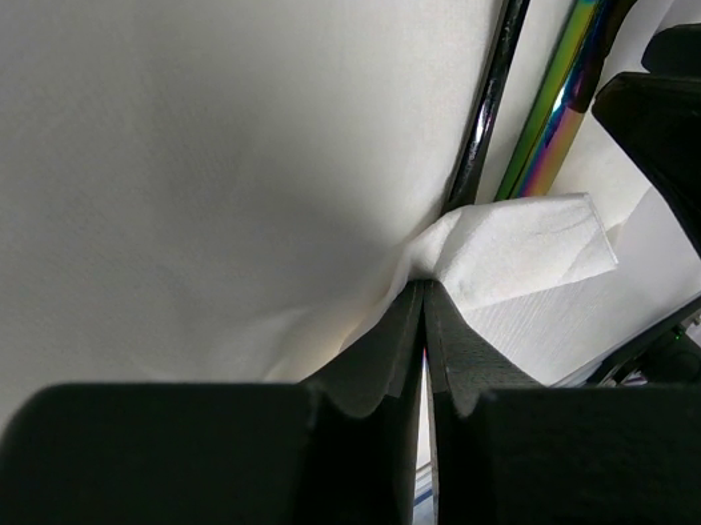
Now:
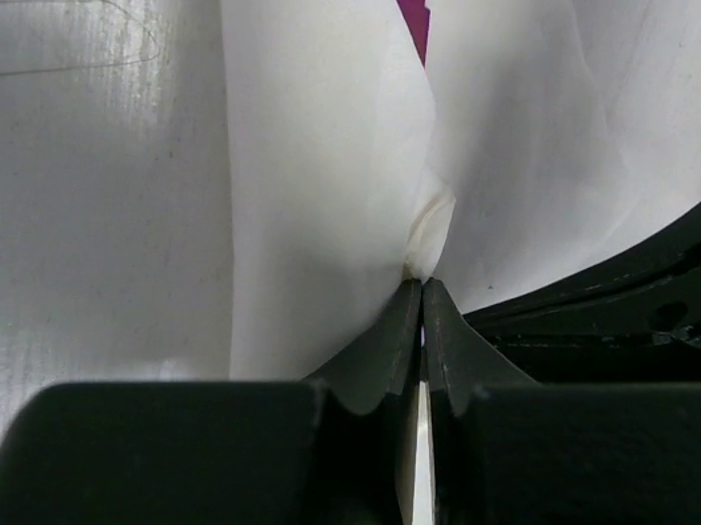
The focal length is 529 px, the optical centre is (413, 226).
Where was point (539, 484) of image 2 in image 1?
on the gripper
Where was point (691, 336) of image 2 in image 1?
moved
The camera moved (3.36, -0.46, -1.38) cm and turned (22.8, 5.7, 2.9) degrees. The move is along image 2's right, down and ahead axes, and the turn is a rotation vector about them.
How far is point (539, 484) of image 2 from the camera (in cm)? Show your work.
Match in image 1: it moves with the camera, so can't triangulate
Depth ≈ 3.0 cm
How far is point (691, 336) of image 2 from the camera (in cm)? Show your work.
Match in image 1: it moved, so can't triangulate
Depth ≈ 11.5 cm
